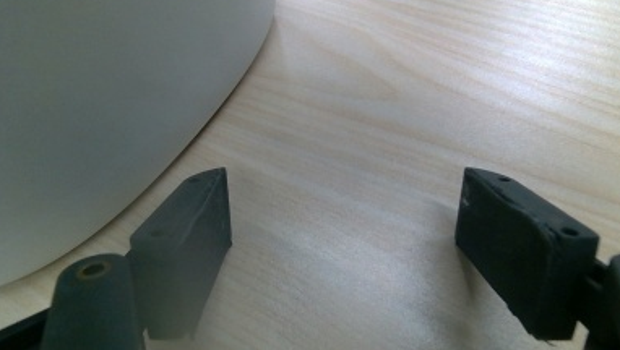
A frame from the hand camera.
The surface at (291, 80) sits 13.7 cm from the camera.
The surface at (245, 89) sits 13.5 cm from the camera.
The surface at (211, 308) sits 9.8 cm from the camera.
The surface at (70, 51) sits 7.6 cm from the camera.
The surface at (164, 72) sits 10.0 cm from the camera.
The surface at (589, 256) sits 6.0 cm from the camera.
